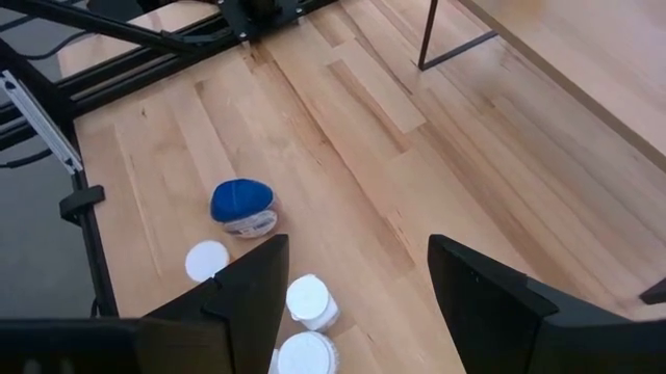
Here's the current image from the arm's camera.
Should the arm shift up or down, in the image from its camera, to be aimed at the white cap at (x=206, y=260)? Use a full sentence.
To line up on the white cap at (x=206, y=260), the camera view shows the gripper should go down.
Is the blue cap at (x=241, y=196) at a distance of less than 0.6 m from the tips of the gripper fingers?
Yes
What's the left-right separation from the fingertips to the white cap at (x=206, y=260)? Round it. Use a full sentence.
The lateral shift required before the jaws line up with the white cap at (x=206, y=260) is 0.14 m to the left.
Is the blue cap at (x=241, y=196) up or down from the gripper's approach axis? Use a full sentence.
In the tool frame, the vertical direction toward the blue cap at (x=241, y=196) is down.
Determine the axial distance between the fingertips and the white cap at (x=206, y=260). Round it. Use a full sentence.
Ignoring sideways offset, the white cap at (x=206, y=260) is ahead of the fingertips along the gripper's axis by 0.21 m.
